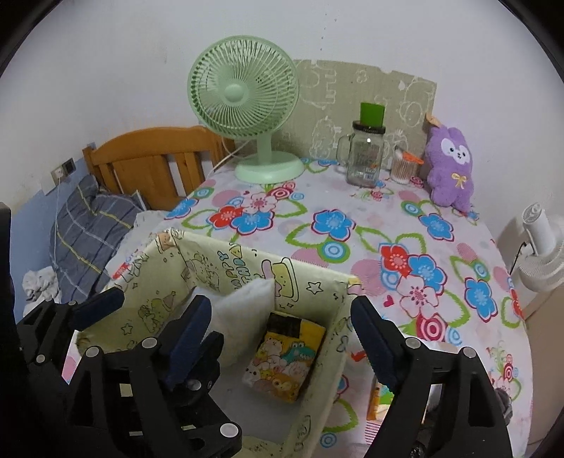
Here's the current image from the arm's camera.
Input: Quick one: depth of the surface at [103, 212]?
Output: That's 0.69 metres.
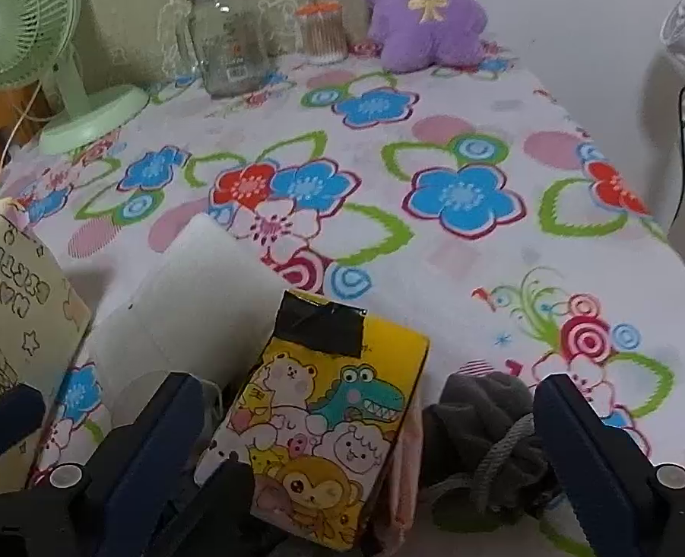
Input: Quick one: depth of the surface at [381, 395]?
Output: That's 0.14 metres.
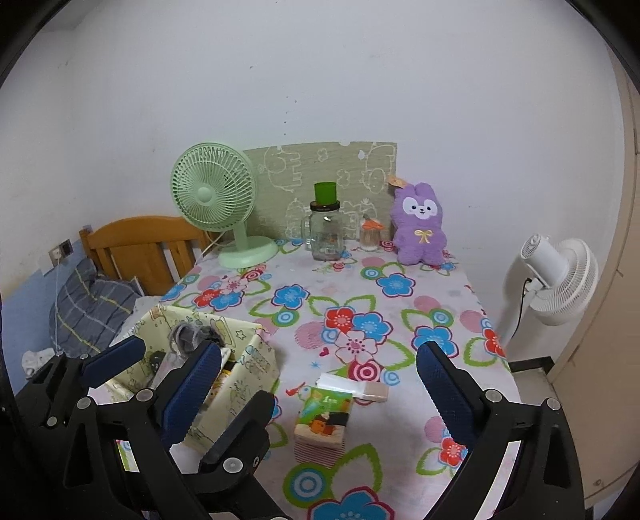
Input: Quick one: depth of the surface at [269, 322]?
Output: That's 0.43 metres.
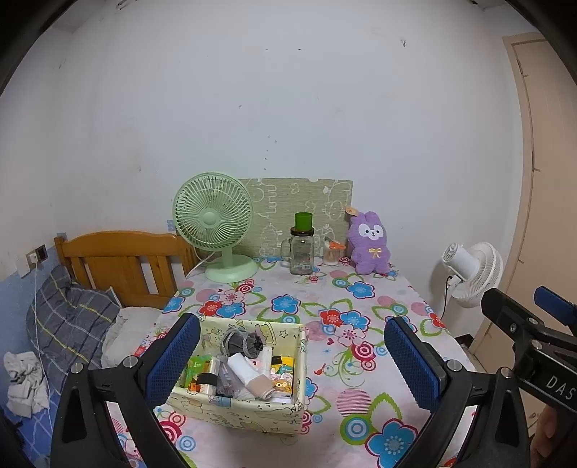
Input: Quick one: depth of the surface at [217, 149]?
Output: That's 0.66 metres.
